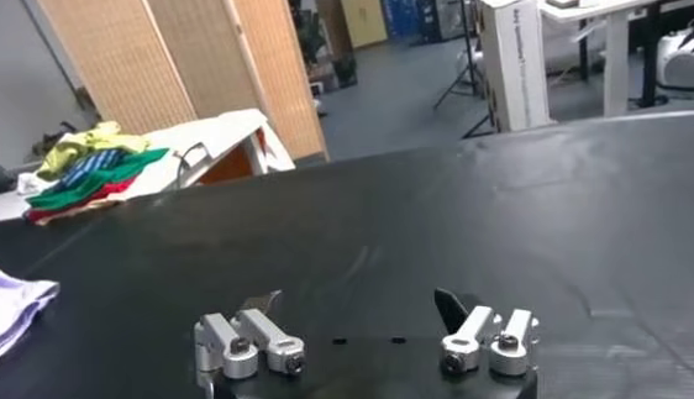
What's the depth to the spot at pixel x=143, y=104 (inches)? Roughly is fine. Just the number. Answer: 93
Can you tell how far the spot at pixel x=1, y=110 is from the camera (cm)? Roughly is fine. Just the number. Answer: 337
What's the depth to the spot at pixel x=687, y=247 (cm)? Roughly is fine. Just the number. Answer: 31
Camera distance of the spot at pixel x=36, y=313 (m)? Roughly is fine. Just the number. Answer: 0.51
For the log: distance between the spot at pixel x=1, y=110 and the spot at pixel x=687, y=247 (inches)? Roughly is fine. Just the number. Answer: 176
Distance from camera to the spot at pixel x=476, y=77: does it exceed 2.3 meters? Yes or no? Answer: Yes
